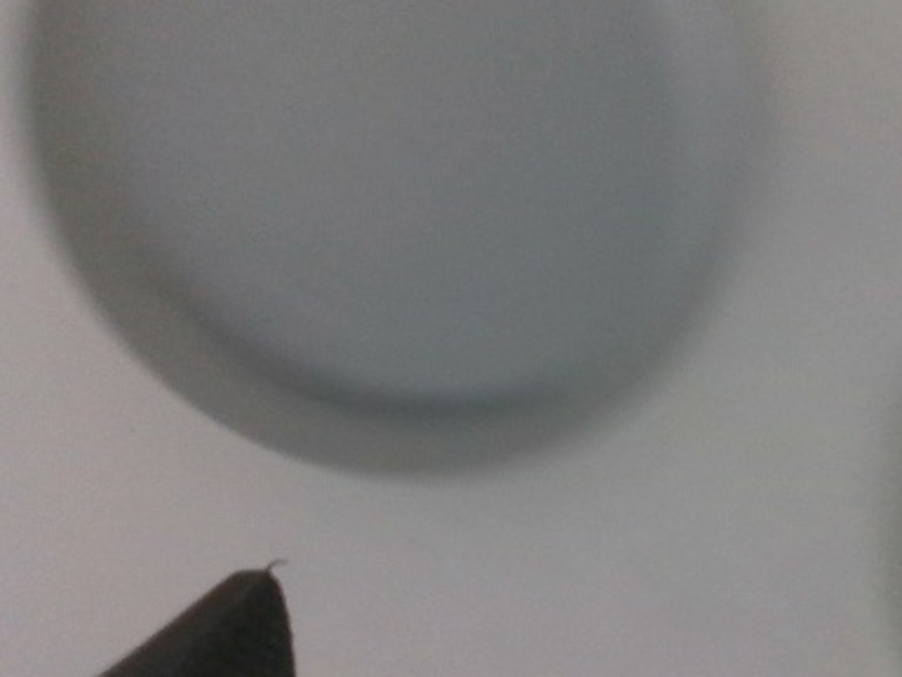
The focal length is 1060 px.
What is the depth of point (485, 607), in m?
0.29
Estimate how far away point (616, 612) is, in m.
0.30
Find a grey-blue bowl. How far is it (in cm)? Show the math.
Pixel: (384, 168)
Opposite edges: (50, 209), (738, 209)
Span in the image = 738 - 50 = 688 px
Physical span ≈ 18.3 cm
Depth = focal length × physical span / span in the image = 1060 × 18.3 / 688 = 28.2 cm
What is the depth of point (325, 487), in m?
0.28
